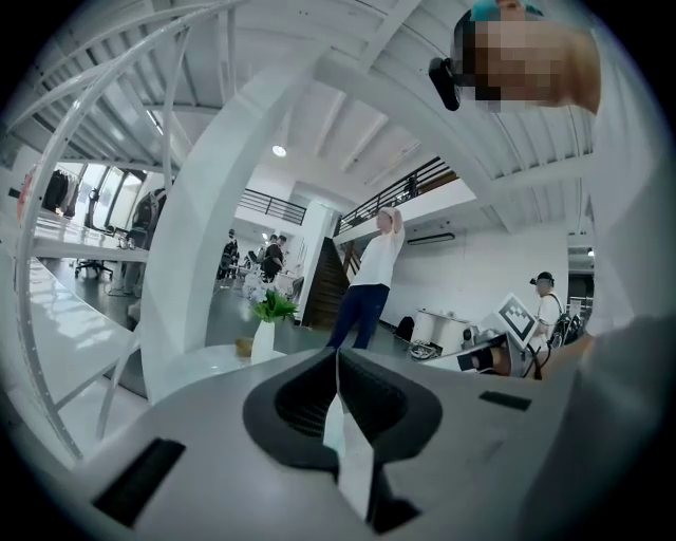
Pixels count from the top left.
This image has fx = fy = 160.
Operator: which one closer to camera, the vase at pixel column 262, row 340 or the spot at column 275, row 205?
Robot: Closer: the vase at pixel column 262, row 340
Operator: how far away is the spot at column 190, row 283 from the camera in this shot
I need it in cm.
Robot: The depth is 43.5 cm.
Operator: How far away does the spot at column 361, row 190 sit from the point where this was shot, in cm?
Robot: It's 586.9 cm away.
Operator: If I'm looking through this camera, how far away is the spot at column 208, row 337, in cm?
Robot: Its depth is about 131.3 cm.
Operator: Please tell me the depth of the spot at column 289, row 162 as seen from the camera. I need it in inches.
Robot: The spot at column 289, row 162 sits about 195.6 in away.
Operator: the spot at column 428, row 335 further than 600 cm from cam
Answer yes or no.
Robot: No
